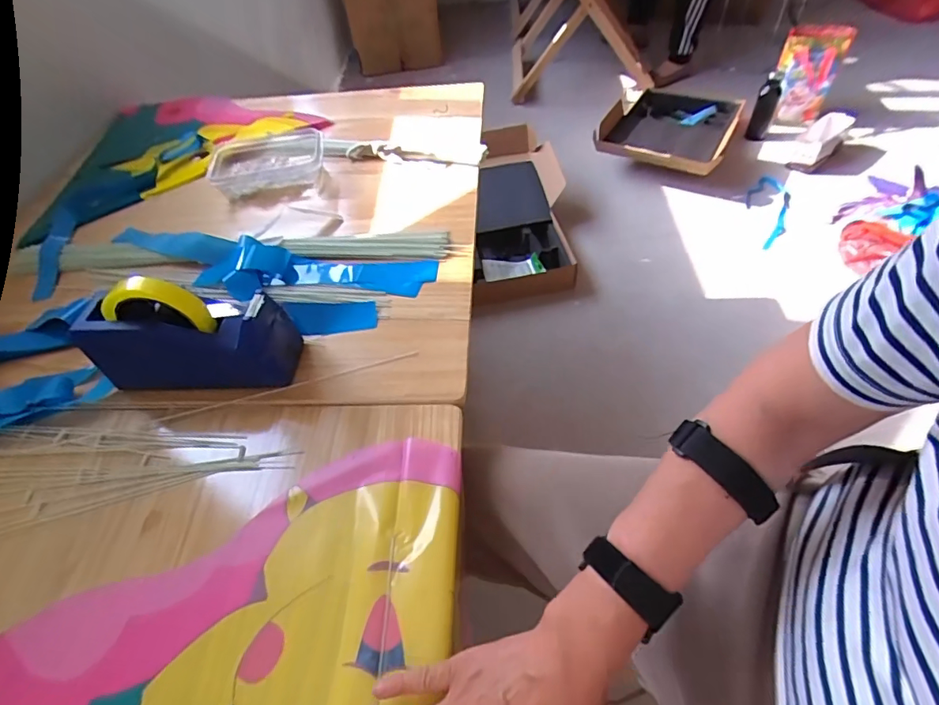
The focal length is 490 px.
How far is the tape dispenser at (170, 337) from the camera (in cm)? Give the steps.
Edges: (71, 337), (303, 337)
Real size ≈ 24.7 cm
Apparent size = 303 − 71 = 232 px
Depth = focal length × real size ÷ apparent size = 490 × 24.7 ÷ 232 = 52.2 cm
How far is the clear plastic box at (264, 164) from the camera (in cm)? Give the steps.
Edges: (205, 176), (323, 154)
Real size ≈ 20.1 cm
Apparent size = √((323 − 205)² + (176 − 154)²) = 120 px
Depth = focal length × real size ÷ apparent size = 490 × 20.1 ÷ 120 = 82.1 cm
